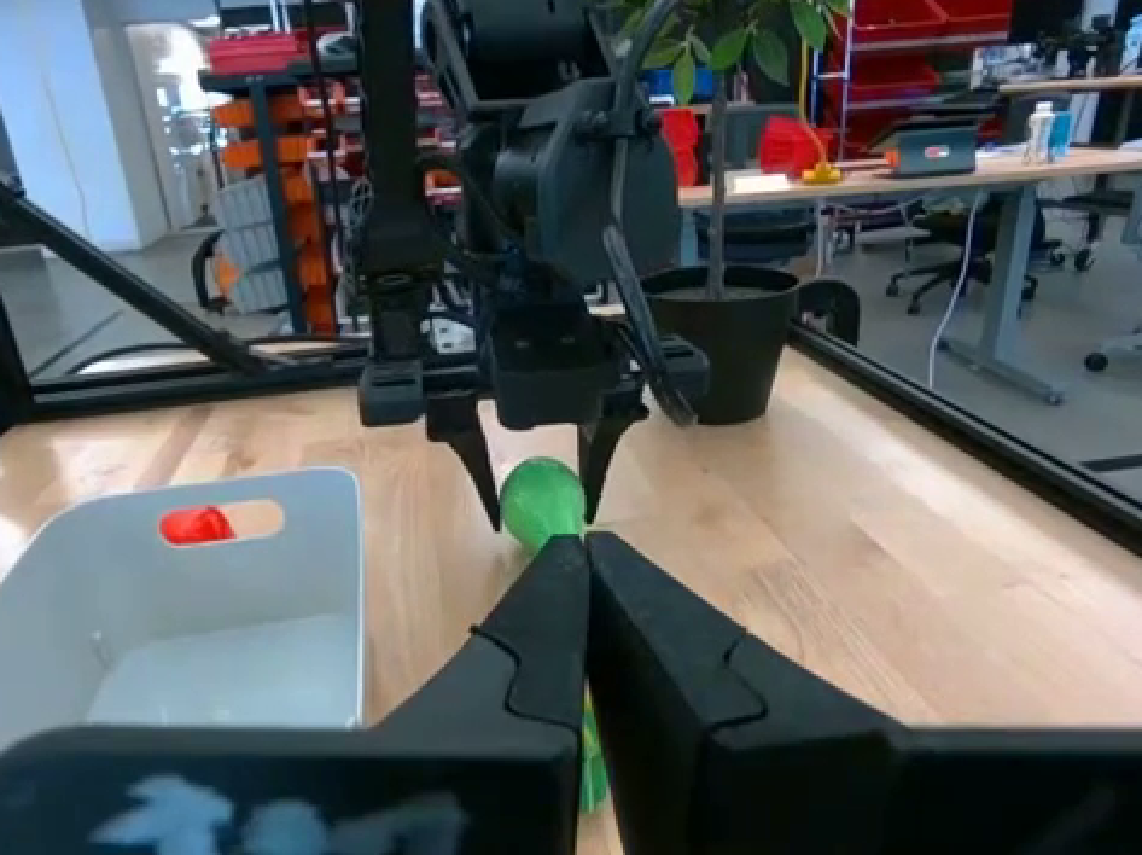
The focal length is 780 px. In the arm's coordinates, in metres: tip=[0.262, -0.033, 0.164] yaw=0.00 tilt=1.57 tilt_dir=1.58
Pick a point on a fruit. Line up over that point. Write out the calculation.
Fruit: at (544, 496)
Spot straight below the gripper: below the image
Error right in the image: about -0.001 m
Error up in the image: about 0.286 m
Image right, in the arm's axes = (cos(yaw), sin(yaw)) = (cos(0.00), sin(0.00)) = (1.000, 0.000)
Image up, in the arm's axes = (-sin(yaw), cos(yaw)) = (0.000, 1.000)
Move = error right * image right + error up * image up = -0.001 * (1.000, 0.000) + 0.286 * (0.000, 1.000) = (-0.001, 0.286) m
Goal = tip + move = (0.262, -0.033) + (-0.001, 0.286) = (0.261, 0.253) m
Distance to move = sqrt((-0.001)^2 + 0.286^2) = 0.286 m
Lined up already (within 0.02 m)? 0.286 >= 0.02, so no
